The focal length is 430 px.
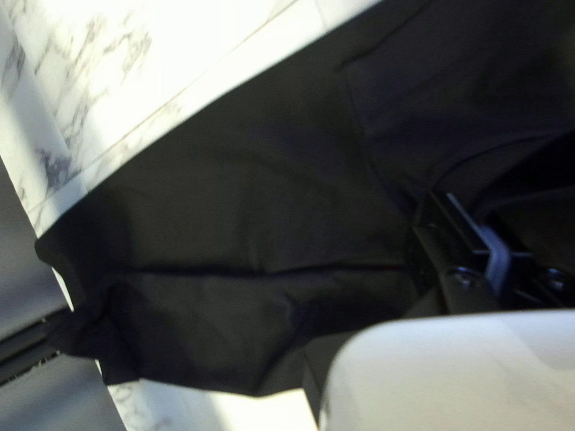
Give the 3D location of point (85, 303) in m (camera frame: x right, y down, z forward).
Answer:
(-0.201, 0.087, 0.421)

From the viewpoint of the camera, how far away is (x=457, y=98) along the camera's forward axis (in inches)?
7.85

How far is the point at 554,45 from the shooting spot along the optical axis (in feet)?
0.56

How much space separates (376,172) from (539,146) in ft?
0.24

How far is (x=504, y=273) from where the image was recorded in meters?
0.12

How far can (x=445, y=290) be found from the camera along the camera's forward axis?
0.11 m

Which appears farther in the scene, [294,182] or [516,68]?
[294,182]

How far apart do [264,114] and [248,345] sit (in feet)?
0.61

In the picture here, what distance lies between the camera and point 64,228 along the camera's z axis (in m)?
0.46

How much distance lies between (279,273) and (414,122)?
0.453 ft

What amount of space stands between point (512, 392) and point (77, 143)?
436 mm

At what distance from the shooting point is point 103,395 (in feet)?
1.81

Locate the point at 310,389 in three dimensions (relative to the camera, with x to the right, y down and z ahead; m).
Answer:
(0.005, 0.039, 0.095)

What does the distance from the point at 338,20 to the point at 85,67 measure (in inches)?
9.73

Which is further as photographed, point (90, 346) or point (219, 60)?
point (90, 346)

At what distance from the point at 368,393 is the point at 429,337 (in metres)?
0.02

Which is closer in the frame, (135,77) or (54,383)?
(135,77)

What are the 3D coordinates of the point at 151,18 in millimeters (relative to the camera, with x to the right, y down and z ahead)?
(-99, -142, 312)

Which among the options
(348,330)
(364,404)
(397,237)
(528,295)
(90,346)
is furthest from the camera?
(90,346)

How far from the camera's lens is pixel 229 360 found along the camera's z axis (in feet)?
1.21

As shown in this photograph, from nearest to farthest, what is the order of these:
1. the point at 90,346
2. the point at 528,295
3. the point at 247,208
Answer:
the point at 528,295, the point at 247,208, the point at 90,346

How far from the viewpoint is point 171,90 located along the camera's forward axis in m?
0.32

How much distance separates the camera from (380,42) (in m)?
0.22
